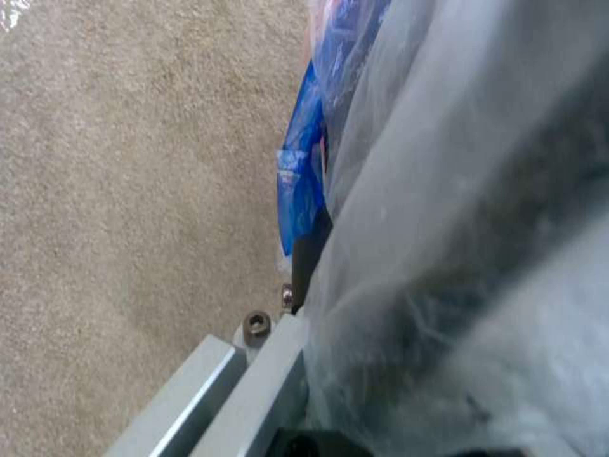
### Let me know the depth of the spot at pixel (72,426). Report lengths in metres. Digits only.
0.252

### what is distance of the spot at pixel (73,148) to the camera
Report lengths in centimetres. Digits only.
25.4

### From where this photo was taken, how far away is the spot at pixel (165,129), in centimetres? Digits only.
27.9

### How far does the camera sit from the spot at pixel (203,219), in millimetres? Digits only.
290

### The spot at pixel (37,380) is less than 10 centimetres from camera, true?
No

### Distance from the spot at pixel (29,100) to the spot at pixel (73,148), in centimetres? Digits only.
4.0

